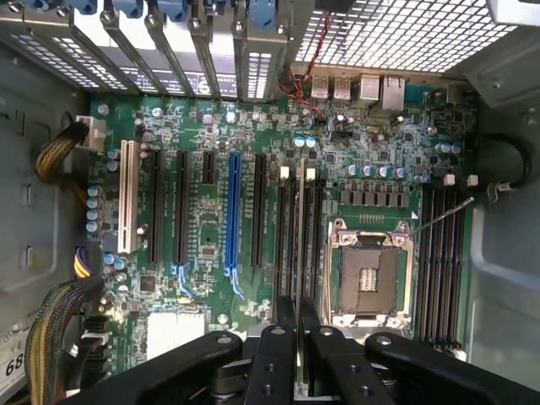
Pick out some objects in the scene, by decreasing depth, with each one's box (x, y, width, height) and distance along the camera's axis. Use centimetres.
1. green motherboard: [87, 85, 390, 290]; 27.0 cm
2. red wire: [278, 12, 53, 100]; 26.2 cm
3. black cable bundle: [477, 133, 55, 57]; 23.7 cm
4. black cable bundle: [24, 278, 80, 127]; 18.3 cm

